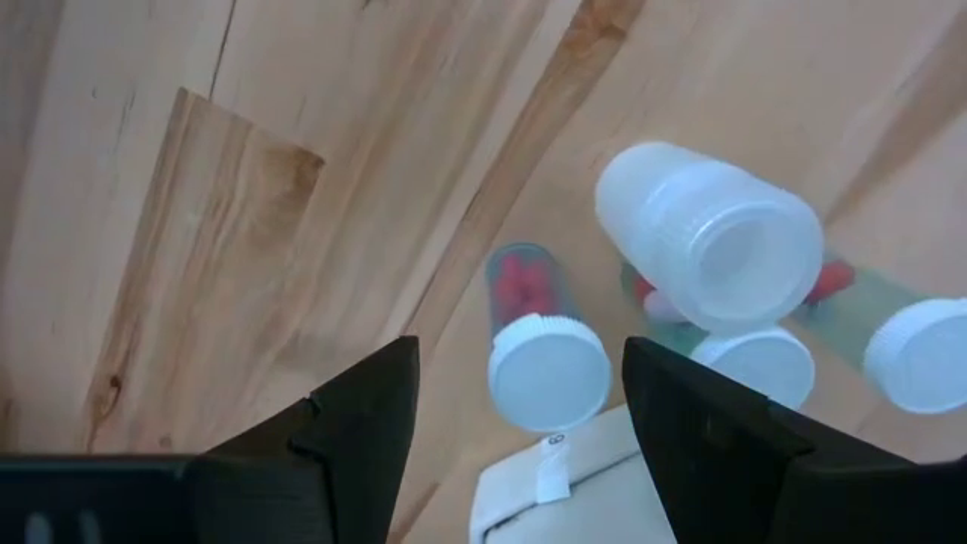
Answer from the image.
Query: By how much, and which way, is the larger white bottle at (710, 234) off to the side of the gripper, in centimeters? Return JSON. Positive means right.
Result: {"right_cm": 3.7}
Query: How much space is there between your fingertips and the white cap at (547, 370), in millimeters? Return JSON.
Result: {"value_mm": 5}
